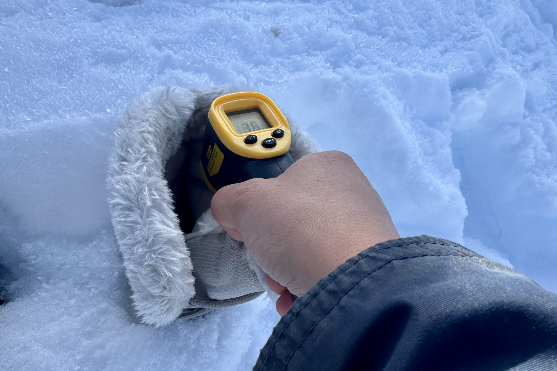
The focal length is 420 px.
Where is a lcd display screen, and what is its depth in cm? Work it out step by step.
Location: (248, 120)
Edge pixels: (228, 118), (270, 124)
Span in pixels = sqrt((270 - 228)^2 + (124 - 118)^2) = 42 px
Real span ≈ 2.5 cm
Depth = focal length * real span / span in pixels = 420 * 2.5 / 42 = 25.0 cm
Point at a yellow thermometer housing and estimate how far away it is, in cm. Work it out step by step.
Location: (244, 139)
Edge pixels: (212, 189), (270, 99)
Span in pixels = sqrt((270 - 212)^2 + (189 - 99)^2) = 107 px
Real span ≈ 6.2 cm
Depth = focal length * real span / span in pixels = 420 * 6.2 / 107 = 24.3 cm
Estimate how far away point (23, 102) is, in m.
0.27
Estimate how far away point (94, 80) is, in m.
0.29
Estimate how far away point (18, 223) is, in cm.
24.8
